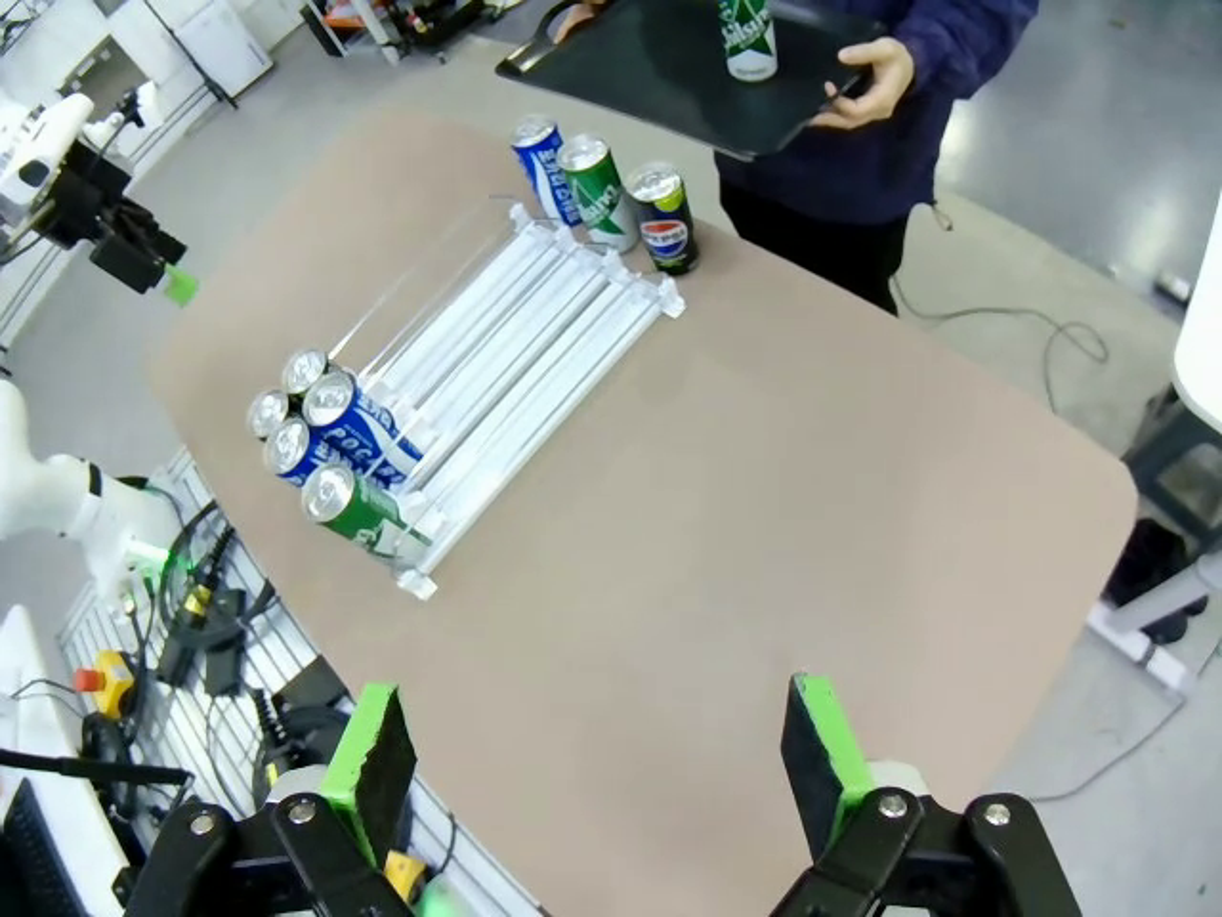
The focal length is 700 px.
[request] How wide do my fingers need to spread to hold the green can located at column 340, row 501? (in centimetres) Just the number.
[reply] 4.9
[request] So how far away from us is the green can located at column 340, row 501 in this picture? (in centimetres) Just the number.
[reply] 51.7
